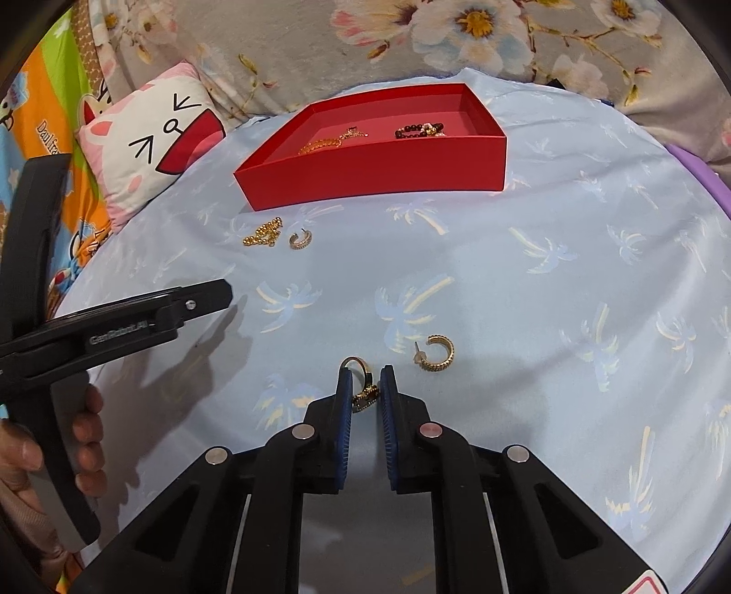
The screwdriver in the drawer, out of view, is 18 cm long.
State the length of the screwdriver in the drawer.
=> 18 cm
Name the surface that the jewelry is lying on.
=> A light blue patterned cloth
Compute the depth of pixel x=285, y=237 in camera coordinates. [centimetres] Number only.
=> 21.8
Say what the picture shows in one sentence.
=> A black gripper is holding a small gold-colored piece of jewelry over a light blue cloth, with an open red box of jewelry behind it.
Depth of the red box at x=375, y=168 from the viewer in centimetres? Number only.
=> 20.7
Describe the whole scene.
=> A black gripper holds a small gold-colored piece of jewelry above a light blue patterned cloth, with other gold-colored jewelry lying nearby. An open red box with more jewelry inside sits toward the back, and a hand holds another black tool on the left. A pink and white pillow with a cartoon face and floral fabric are in the background.
